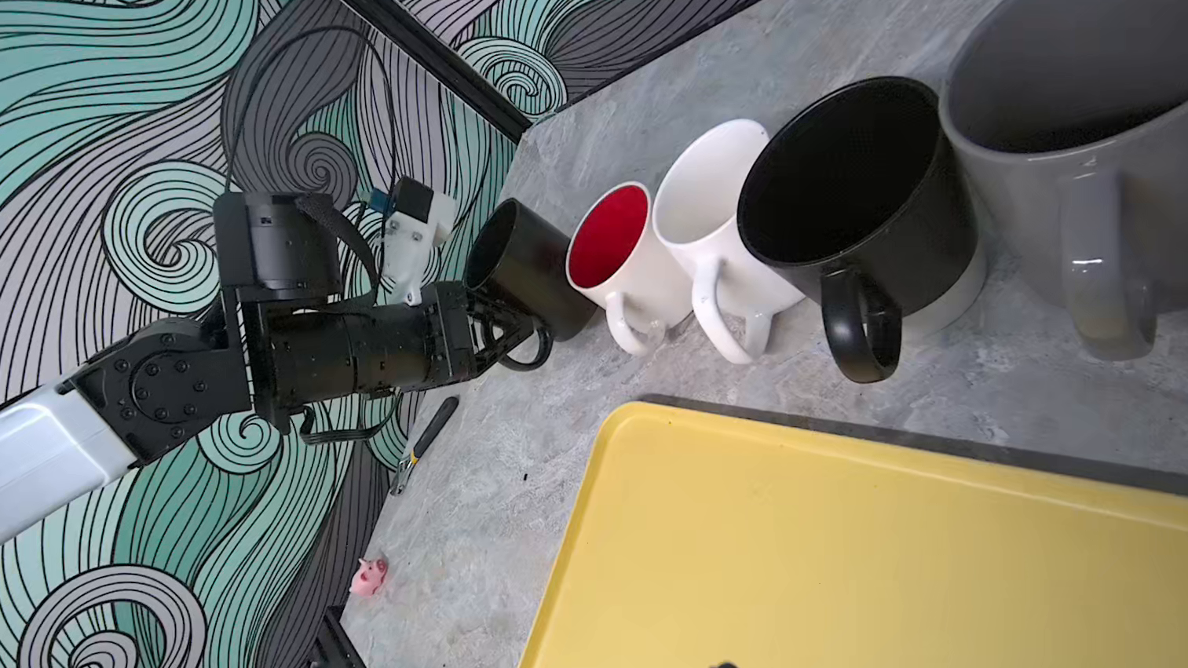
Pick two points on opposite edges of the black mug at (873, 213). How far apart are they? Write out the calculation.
Real size ≈ 12.2 cm
Opposite edges: (797, 115), (955, 318)
Apparent size = sqrt((955 - 797)^2 + (318 - 115)^2) = 257 px
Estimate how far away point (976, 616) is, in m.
0.224
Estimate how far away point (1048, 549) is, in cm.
21.5
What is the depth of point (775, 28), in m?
0.453
